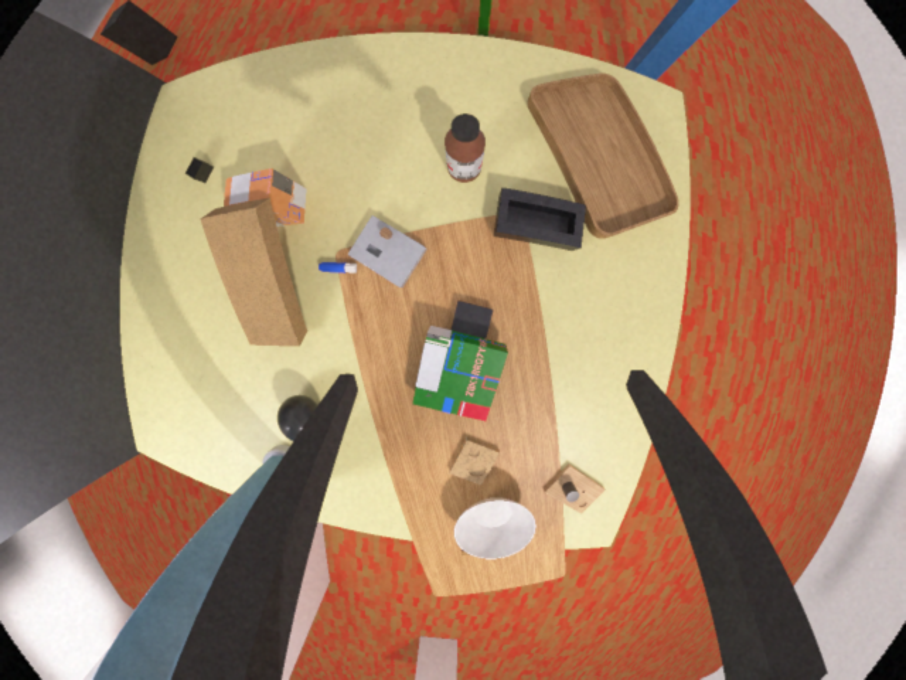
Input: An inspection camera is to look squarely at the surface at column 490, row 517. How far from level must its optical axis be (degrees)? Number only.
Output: 90
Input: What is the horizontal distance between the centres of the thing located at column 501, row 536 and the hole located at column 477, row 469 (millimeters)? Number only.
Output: 97
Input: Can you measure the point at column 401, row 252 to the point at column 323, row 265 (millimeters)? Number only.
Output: 113
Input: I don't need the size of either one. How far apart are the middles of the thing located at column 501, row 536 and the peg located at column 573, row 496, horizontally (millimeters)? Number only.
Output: 130
